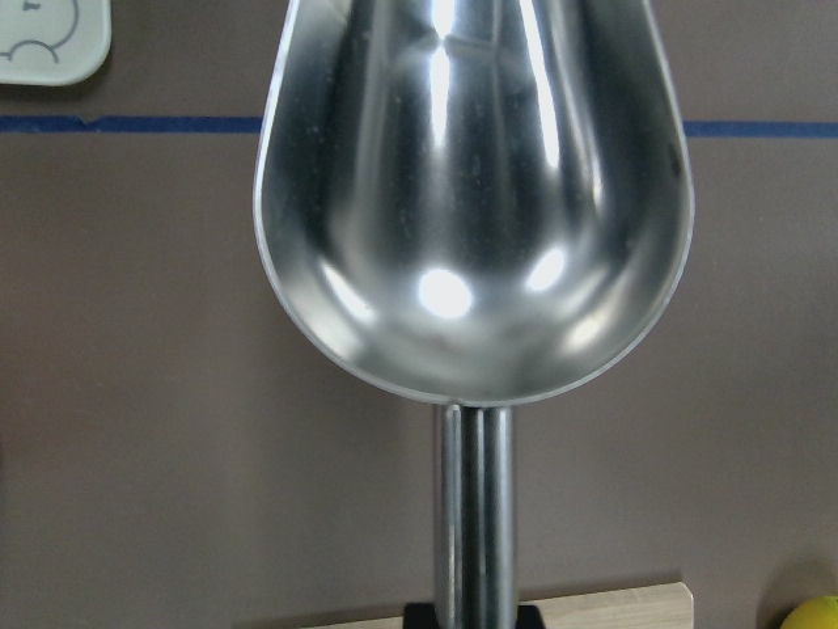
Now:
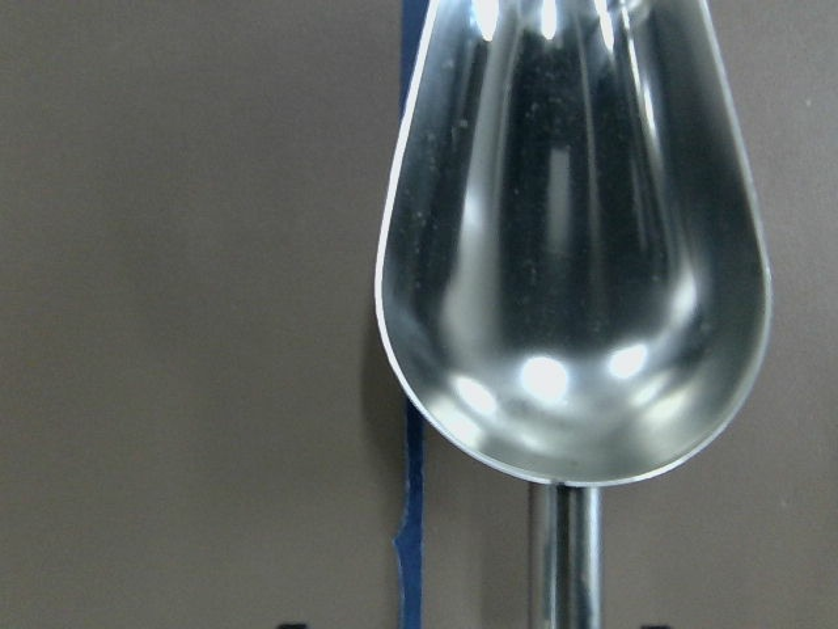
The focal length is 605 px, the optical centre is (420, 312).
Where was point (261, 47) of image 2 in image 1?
hidden
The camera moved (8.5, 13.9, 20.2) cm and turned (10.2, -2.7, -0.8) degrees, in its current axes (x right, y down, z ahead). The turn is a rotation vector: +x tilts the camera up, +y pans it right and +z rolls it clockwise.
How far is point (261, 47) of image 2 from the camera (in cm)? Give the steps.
In image 1: hidden, so can't triangulate
Estimated depth: about 19.0 cm
